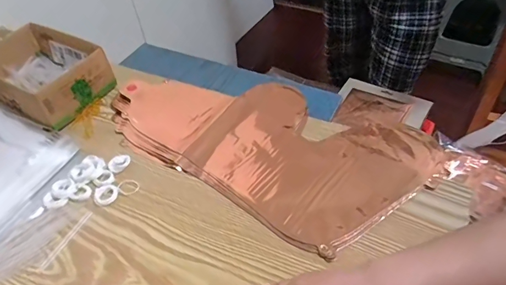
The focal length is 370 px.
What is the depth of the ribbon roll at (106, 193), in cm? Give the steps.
Edges: (93, 195), (118, 195)
Real size ~ 3.0 cm
Apparent size = 118 - 93 = 25 px
Depth = focal length * real size / apparent size = 370 * 3.0 / 25 = 44.4 cm
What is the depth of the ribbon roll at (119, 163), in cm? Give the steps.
Edges: (110, 170), (128, 155)
Real size ~ 3.1 cm
Apparent size = sqrt((128 - 110)**2 + (170 - 155)**2) = 23 px
Depth = focal length * real size / apparent size = 370 * 3.1 / 23 = 49.9 cm
